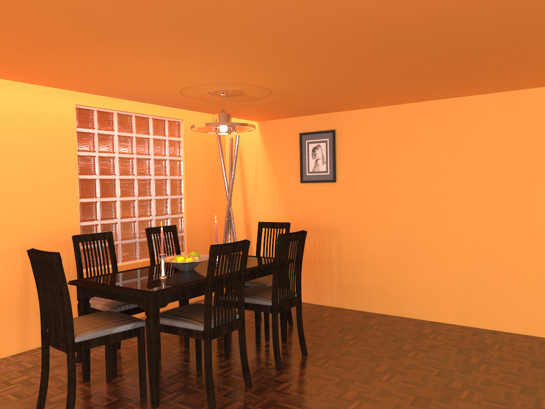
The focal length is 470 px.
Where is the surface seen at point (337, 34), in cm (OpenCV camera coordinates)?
(28, -72, 200)

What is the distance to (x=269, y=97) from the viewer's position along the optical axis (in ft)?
11.0

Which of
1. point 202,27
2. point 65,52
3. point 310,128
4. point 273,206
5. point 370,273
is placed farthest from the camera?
point 273,206

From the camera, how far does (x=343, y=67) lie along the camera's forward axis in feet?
8.41

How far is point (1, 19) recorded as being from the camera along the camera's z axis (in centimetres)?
174

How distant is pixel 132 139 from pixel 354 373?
254 centimetres

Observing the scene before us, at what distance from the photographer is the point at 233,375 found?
271 cm

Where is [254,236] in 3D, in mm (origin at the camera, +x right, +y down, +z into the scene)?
(-182, 315, 4689)

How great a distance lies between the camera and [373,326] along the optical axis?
141 inches

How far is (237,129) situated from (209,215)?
5.41 feet

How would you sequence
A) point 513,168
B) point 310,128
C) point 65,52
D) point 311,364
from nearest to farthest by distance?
point 65,52 → point 311,364 → point 513,168 → point 310,128

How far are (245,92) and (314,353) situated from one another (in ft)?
5.82

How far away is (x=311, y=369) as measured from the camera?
2.77 meters

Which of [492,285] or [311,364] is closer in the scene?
[311,364]

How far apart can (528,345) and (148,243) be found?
8.81 ft

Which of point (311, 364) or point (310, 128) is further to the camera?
point (310, 128)

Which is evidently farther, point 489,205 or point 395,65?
point 489,205

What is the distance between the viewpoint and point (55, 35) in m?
1.93

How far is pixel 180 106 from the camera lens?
365 centimetres

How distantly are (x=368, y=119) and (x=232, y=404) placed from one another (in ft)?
8.32

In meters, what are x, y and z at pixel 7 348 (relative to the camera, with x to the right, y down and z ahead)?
(-1.74, 0.94, 3.10)

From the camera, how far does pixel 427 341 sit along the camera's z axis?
3233 mm

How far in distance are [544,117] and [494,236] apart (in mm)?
879
